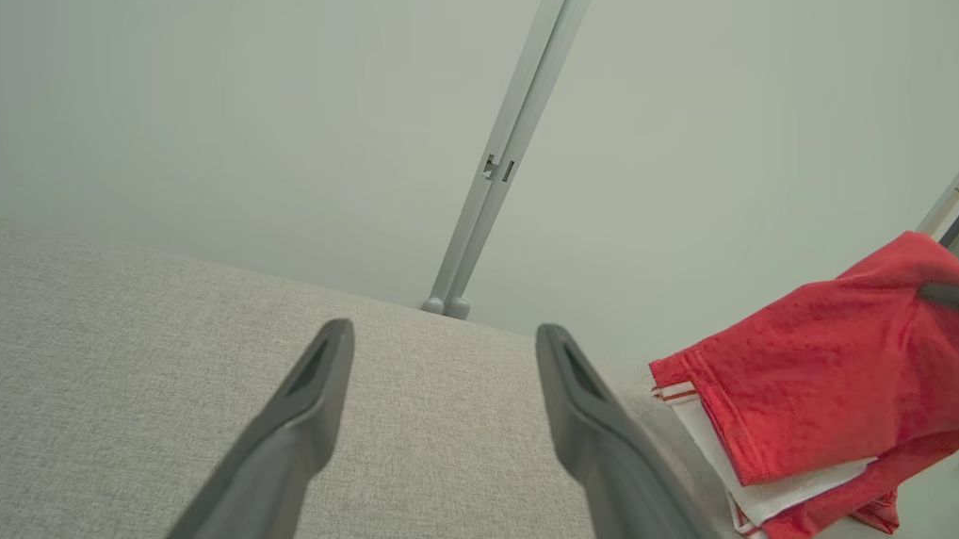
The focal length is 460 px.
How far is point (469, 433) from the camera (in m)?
0.312
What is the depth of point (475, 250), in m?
0.772
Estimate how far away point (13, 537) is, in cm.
17.2
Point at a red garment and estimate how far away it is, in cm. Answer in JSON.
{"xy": [859, 373], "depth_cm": 29.5}
